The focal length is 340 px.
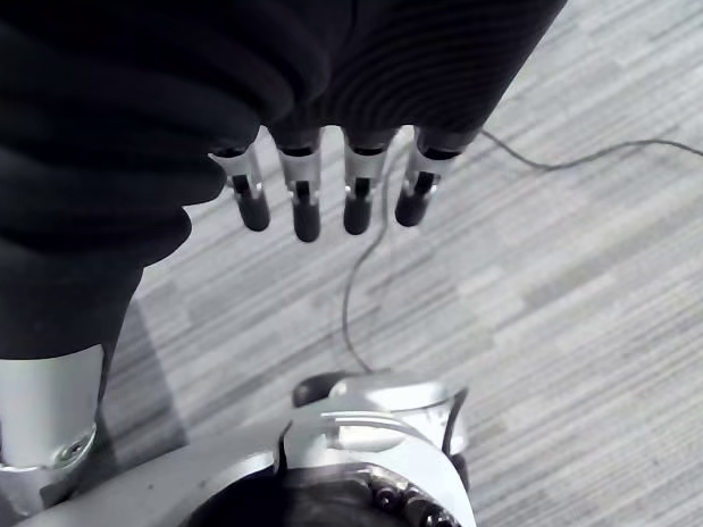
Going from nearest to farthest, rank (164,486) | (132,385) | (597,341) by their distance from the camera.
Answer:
(164,486) < (597,341) < (132,385)

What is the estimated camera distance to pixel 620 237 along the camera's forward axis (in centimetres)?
54.8

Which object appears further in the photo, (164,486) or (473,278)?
(473,278)

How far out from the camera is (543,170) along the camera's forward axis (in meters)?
0.59

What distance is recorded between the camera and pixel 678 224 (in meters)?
0.54

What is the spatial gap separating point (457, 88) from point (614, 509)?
651 millimetres

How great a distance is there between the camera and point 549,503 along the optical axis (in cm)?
48.0

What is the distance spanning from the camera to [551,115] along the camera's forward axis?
0.62 m

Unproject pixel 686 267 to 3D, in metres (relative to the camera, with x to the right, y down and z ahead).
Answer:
(0.513, 0.006, 0.524)

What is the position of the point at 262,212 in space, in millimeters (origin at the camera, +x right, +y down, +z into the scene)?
(-57, -32, 218)

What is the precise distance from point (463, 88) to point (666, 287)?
0.64 m

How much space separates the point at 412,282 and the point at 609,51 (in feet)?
1.82

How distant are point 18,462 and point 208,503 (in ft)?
0.18

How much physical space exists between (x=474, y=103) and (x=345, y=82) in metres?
0.03

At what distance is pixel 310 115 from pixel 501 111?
0.67m

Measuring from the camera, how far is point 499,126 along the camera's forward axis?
24.67 inches

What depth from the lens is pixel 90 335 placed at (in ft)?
0.20

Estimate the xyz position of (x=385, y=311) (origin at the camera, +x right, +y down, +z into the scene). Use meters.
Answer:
(0.058, 0.082, 0.578)

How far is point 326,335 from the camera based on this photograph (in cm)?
58.3

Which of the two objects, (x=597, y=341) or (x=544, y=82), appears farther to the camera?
(x=544, y=82)

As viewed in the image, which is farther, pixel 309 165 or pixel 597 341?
pixel 597 341

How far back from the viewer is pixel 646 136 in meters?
0.58

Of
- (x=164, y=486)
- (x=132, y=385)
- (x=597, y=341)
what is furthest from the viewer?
(x=132, y=385)
